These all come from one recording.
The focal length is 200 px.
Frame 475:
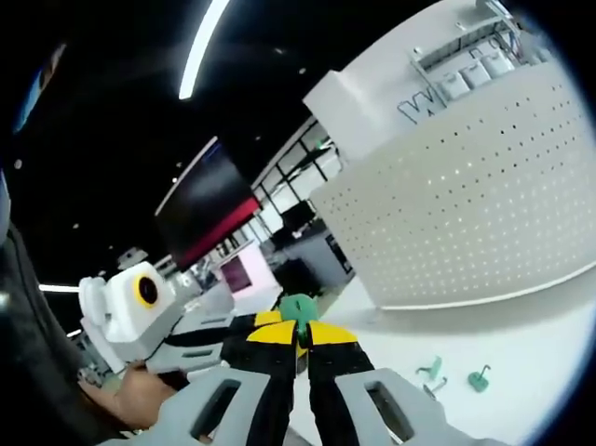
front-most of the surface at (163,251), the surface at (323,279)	surface at (323,279)
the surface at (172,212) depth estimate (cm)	76.7
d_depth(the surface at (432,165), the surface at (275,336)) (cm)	15.9
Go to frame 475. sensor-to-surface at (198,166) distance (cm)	67.2
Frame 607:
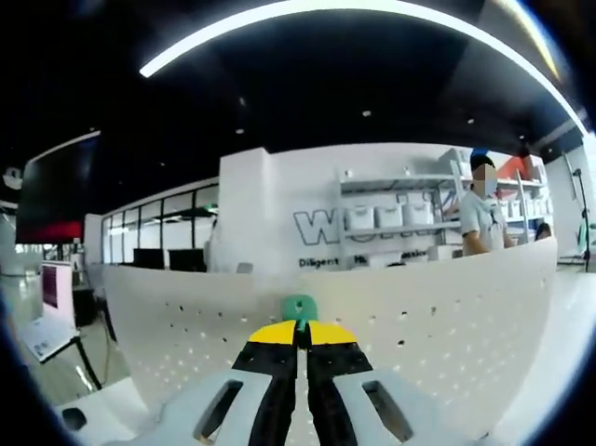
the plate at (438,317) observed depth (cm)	11.7
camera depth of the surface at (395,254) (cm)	210.2
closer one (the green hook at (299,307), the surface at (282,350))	surface at (282,350)
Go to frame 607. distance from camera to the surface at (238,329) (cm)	14.8
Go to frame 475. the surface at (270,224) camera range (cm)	584.1
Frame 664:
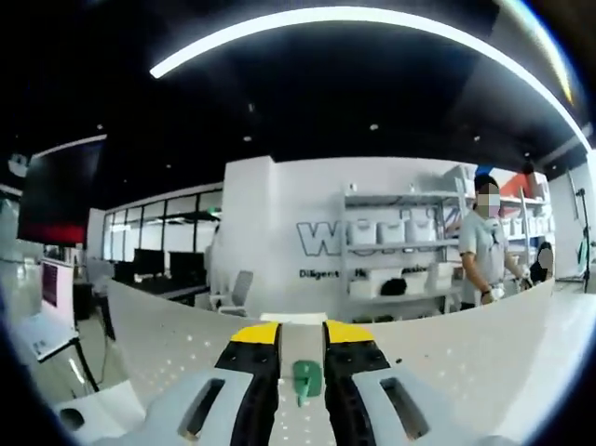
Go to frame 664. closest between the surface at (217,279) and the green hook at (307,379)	green hook at (307,379)
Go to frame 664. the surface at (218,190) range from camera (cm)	356.4
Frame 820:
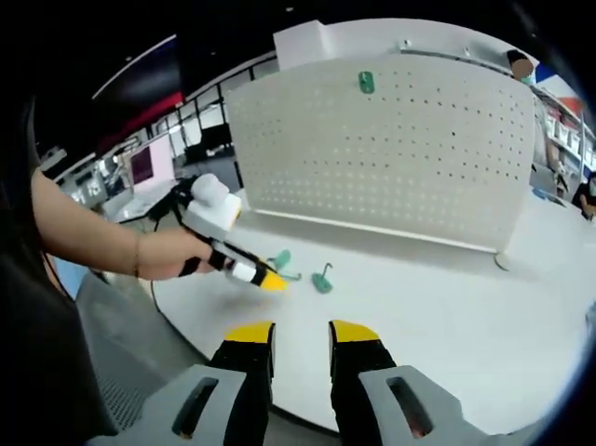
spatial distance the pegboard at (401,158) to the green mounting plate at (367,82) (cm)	15.4
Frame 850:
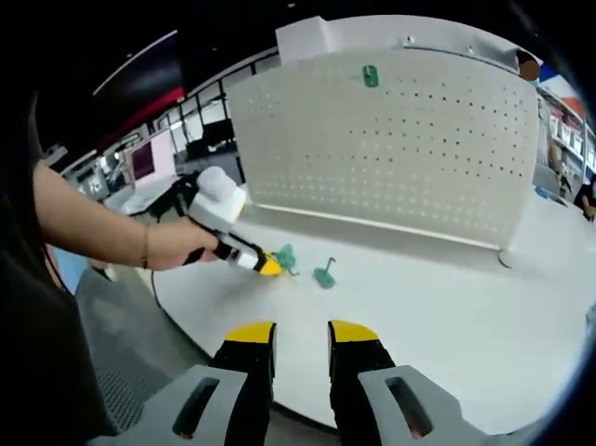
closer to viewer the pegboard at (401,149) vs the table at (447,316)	table
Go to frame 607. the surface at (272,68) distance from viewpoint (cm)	141.3
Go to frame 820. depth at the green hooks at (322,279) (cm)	32.0
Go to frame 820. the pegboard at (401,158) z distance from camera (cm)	31.3
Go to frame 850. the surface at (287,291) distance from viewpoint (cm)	30.5
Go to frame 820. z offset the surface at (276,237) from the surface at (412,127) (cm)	19.3
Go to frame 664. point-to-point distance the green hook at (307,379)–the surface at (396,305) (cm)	257.5
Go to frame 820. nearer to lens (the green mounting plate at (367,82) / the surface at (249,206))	green mounting plate at (367,82)
